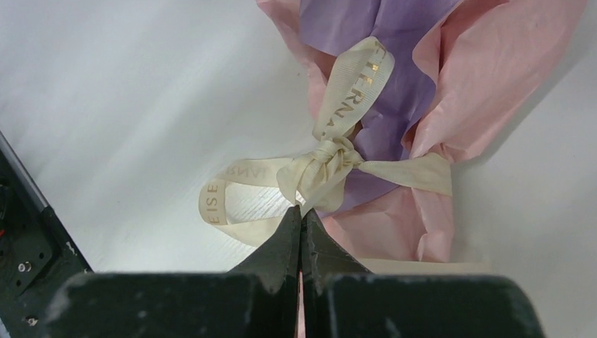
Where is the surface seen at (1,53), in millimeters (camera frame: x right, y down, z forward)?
(-345, -134, 394)

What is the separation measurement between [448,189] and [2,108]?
0.472 m

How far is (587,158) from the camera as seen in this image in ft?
0.678

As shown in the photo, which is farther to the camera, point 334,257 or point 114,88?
point 114,88

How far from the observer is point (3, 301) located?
34.3 cm

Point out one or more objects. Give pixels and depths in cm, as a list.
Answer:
- cream ribbon (329, 162): 16.0 cm

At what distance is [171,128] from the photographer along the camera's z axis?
30.7 centimetres

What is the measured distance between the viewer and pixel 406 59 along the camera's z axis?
0.604ft

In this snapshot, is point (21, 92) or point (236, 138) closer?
point (236, 138)

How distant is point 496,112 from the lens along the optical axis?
19.6 cm

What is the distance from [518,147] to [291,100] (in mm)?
167

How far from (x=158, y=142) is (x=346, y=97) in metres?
0.209

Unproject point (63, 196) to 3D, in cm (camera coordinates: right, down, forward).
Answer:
(-24.0, 2.8, 34.2)

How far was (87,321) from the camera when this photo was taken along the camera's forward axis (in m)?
0.032

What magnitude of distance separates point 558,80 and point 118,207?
1.211 ft

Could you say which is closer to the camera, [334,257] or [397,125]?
[334,257]

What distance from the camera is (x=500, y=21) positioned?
17.8 cm

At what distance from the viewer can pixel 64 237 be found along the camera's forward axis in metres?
0.335
